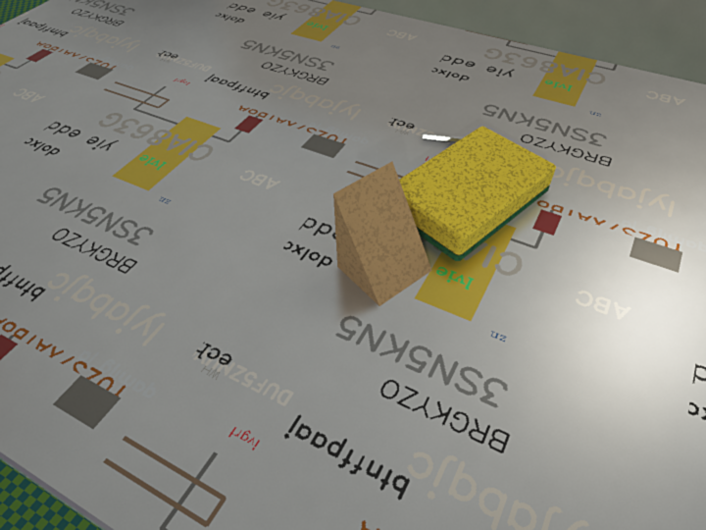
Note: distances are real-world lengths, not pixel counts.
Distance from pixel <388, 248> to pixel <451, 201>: 6 cm
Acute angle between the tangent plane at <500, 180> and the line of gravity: 90°
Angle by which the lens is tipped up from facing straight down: 41°
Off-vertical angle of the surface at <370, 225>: 33°
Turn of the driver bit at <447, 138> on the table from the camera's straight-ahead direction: 77°
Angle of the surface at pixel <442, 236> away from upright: 0°
